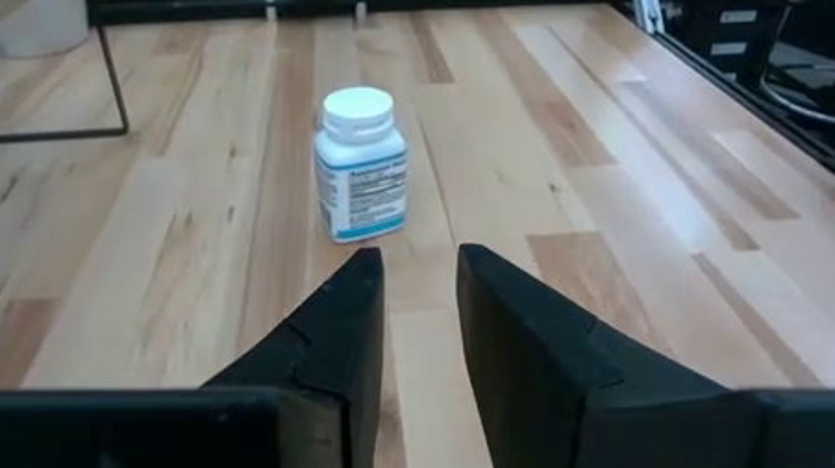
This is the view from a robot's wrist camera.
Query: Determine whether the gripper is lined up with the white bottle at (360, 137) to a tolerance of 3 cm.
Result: No
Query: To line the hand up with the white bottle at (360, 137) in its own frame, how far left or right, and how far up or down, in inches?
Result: Go 0.5 in left and 1.6 in down.
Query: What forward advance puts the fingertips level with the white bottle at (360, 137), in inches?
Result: Still 8.6 in.
